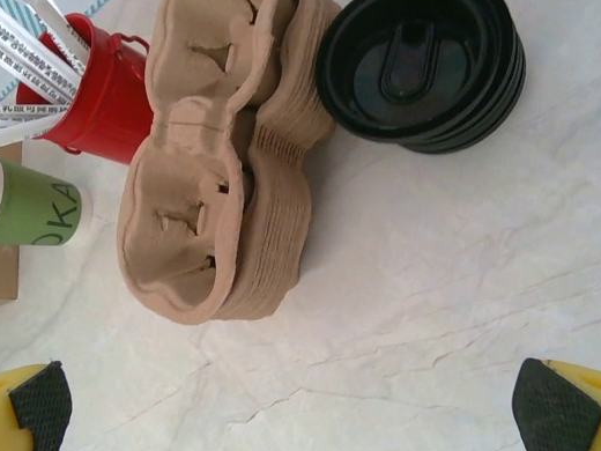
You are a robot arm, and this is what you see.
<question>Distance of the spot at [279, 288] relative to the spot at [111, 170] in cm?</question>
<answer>approximately 27.9 cm</answer>
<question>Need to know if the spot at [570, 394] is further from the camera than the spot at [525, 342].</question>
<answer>no</answer>
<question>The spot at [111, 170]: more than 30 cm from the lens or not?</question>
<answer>yes</answer>
